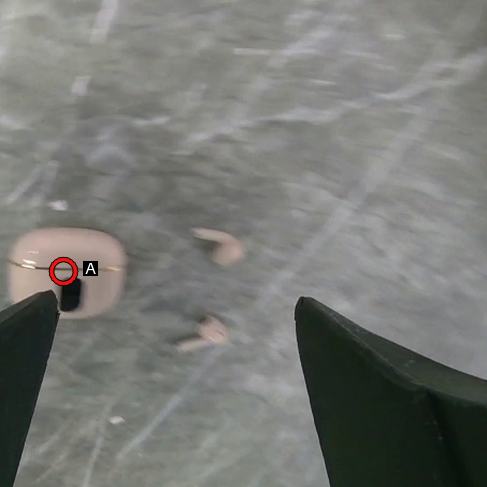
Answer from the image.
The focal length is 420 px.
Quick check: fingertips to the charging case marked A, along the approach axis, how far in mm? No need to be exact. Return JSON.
{"answer_mm": 35}
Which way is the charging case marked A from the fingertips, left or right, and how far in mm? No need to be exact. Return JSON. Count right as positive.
{"right_mm": -54}
